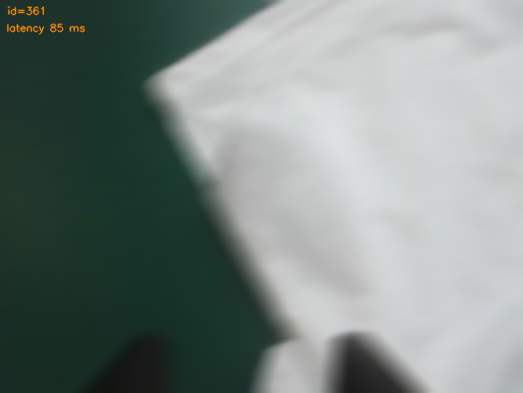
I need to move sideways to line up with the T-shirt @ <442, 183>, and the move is 107 millimeters to the right.
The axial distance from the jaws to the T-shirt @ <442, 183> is 226 millimeters.
